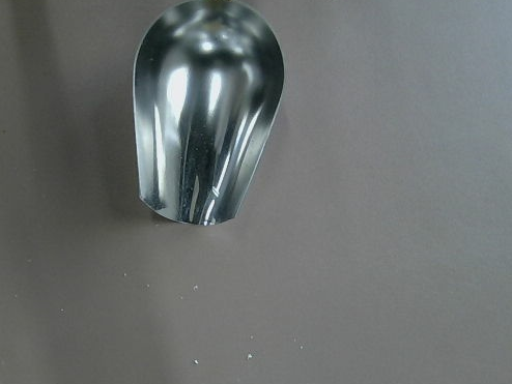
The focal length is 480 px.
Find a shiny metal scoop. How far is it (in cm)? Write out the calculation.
Pixel: (209, 65)
Opposite edges: (135, 105), (278, 105)
Span in the image = 278 - 135 = 143 px
Real span ≈ 9.4 cm
Distance = focal length * real span / span in the image = 480 * 9.4 / 143 = 31.6 cm
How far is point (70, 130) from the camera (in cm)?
35.1
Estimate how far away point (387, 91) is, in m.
0.34
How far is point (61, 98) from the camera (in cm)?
35.0
